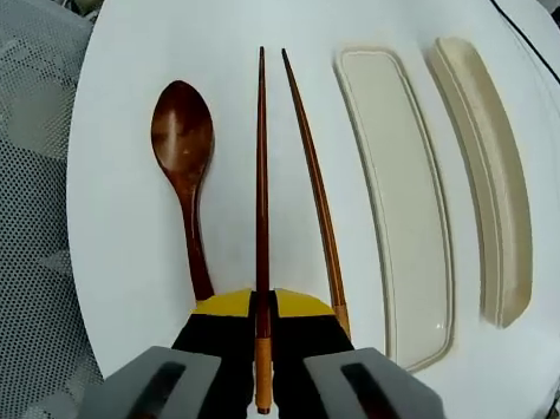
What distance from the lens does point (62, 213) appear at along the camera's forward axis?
15.7 cm

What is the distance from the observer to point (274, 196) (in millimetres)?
146

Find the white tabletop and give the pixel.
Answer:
(121,116)

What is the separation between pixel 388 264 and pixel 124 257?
0.168 meters

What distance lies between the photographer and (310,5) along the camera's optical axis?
6.22 inches

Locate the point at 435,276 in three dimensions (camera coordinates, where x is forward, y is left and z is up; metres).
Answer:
(0.145, -0.107, -0.049)

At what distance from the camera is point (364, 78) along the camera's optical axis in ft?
0.501

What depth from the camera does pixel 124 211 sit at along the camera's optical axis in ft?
0.465

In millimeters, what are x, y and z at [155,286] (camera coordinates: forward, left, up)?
(139, 77, -51)

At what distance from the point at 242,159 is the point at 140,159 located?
0.070m

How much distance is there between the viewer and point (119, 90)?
14.8 cm

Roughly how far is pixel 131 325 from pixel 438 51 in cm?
31.0

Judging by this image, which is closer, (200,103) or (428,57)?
(200,103)

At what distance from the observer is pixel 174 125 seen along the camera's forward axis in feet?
0.425

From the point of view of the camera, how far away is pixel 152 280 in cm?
13.9

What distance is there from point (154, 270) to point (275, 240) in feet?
0.258

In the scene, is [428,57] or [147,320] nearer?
[147,320]
